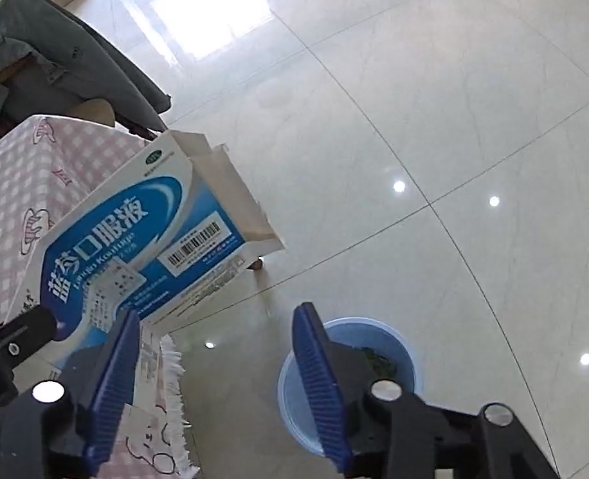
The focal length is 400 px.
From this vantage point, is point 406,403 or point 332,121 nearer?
point 406,403

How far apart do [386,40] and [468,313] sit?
3.203 feet

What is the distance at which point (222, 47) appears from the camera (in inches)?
61.18

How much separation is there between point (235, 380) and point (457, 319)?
1.837 ft

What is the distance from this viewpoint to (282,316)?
3.251 feet

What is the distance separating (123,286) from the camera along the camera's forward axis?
22.1cm

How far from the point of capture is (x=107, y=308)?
0.218 meters

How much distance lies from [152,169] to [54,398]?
15.2 centimetres

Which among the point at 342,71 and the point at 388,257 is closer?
the point at 388,257

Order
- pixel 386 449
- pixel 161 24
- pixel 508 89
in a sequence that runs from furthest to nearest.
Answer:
pixel 161 24, pixel 508 89, pixel 386 449

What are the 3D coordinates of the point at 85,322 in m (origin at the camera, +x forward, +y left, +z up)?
(0.195, 0.114, -0.048)

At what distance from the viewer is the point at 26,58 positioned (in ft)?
2.609

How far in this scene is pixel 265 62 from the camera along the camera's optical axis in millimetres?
1421

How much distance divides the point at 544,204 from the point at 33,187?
1.093 m

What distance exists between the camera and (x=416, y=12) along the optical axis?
130.4 centimetres

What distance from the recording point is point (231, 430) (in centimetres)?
89.8

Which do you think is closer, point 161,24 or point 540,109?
point 540,109

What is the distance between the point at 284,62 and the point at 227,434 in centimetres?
125.4

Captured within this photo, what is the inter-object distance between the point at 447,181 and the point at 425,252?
0.211 metres

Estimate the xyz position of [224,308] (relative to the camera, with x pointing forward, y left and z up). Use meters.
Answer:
(1.047, 0.184, -0.186)

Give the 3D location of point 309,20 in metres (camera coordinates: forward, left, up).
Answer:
(1.457, -0.097, 0.889)

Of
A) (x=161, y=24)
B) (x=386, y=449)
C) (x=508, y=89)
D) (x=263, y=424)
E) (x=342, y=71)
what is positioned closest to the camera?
(x=386, y=449)

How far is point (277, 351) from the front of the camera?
0.958 meters
